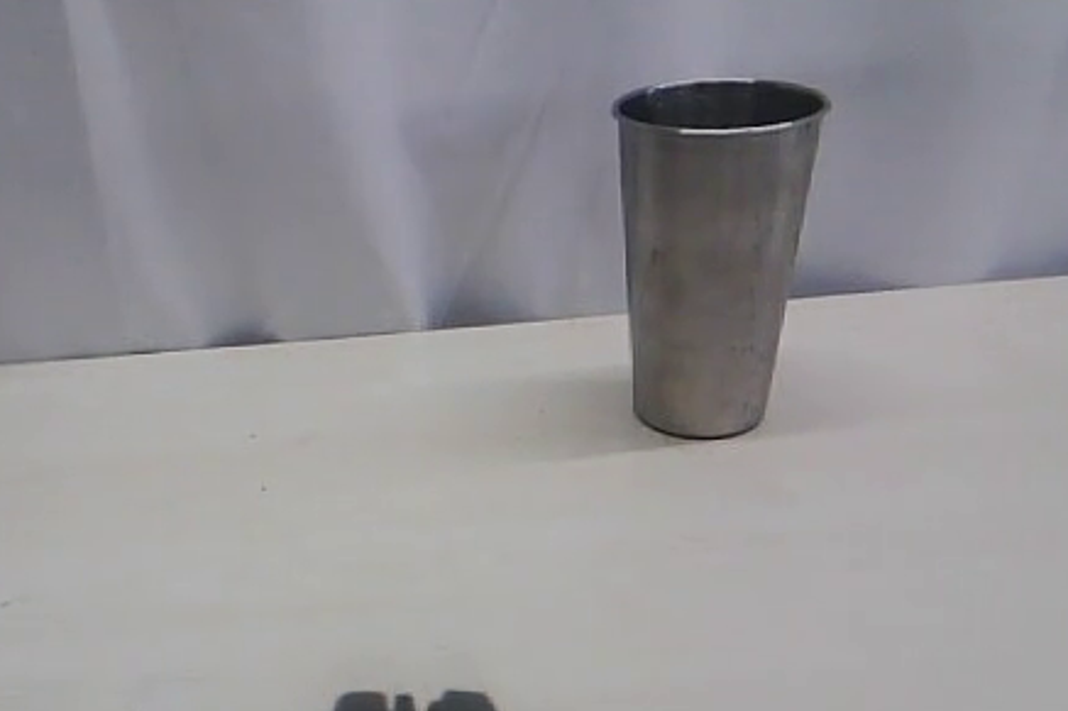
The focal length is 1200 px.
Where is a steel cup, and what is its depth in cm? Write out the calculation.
Position in the image: (712, 255)
Edges: (722, 81), (722, 438)
Size in the image = 438 - 81 = 357 px
Physical size ≈ 16.2 cm
Depth = focal length × physical size / size in the image = 1200 × 16.2 / 357 = 54.5 cm
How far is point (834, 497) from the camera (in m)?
0.501
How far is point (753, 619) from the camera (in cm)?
43.5
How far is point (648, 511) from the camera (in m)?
0.501
